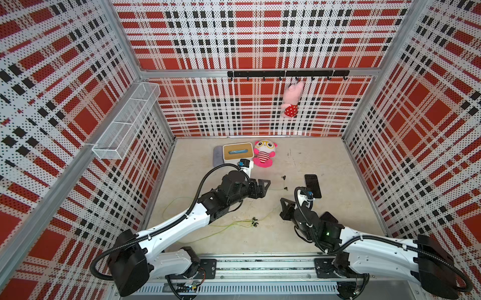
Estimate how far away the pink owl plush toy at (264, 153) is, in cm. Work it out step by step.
Physical size ≈ 12.3 cm
Endpoints: (254, 152), (275, 154)
Size in the image = sqrt((275 - 254)^2 + (154 - 152)^2) = 21 px
Focal length ≈ 180 px
Depth = focal length * physical size / size in the image = 180 * 12.3 / 21 = 105.4 cm
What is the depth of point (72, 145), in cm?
58.4
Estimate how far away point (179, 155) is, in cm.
115.1
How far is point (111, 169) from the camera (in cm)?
74.1
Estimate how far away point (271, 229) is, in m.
0.861
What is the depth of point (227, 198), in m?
0.568
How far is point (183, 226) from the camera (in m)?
0.478
